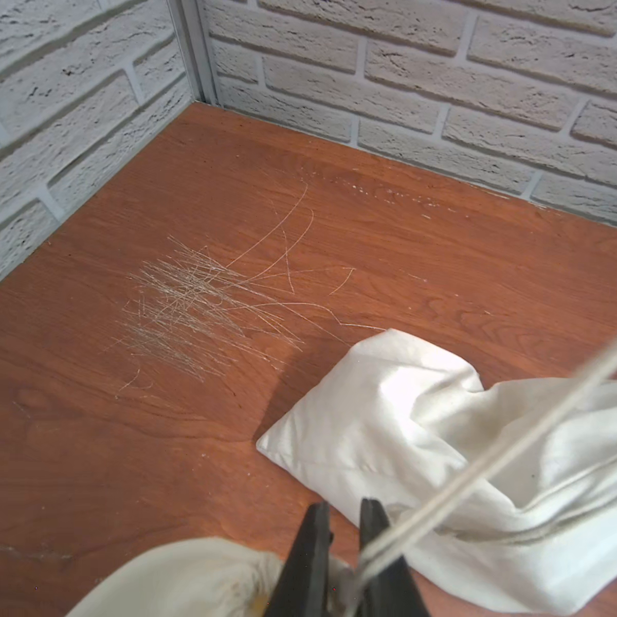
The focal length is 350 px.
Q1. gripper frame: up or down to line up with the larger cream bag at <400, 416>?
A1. Shift down.

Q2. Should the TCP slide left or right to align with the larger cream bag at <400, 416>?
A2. That's right.

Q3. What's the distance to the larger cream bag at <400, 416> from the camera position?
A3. 207mm or so.

